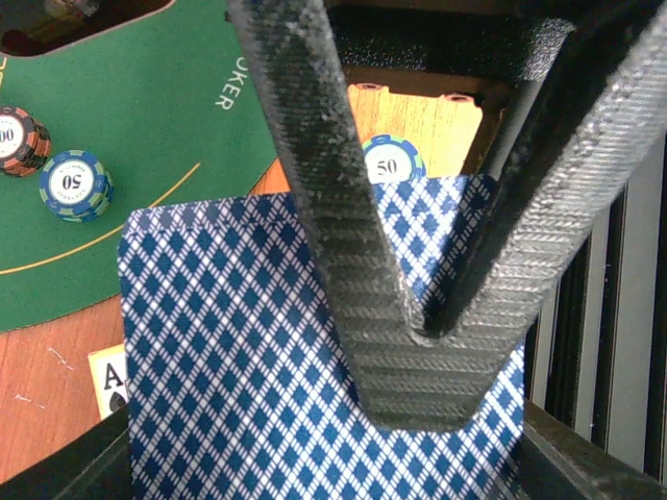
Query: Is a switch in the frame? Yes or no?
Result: no
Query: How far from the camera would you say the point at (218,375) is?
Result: approx. 6.5 cm
